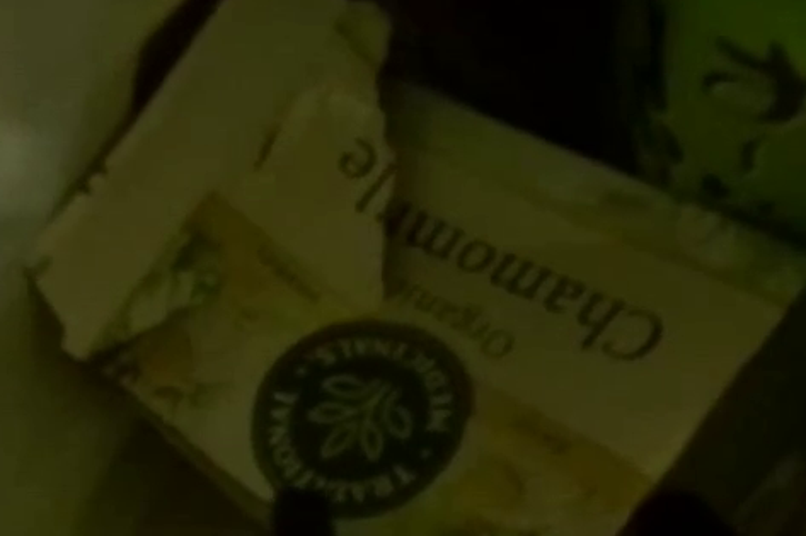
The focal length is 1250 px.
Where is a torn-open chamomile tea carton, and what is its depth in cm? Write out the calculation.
Pixel: (423, 322)
Edges: (149, 106), (655, 486)
Apparent size = sqrt((655 - 149)**2 + (486 - 106)**2) = 633 px
Real size ~ 7.6 cm
Depth = focal length * real size / apparent size = 1250 * 7.6 / 633 = 15.0 cm
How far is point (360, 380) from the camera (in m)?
0.164
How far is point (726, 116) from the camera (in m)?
0.143
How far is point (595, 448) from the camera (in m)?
0.153
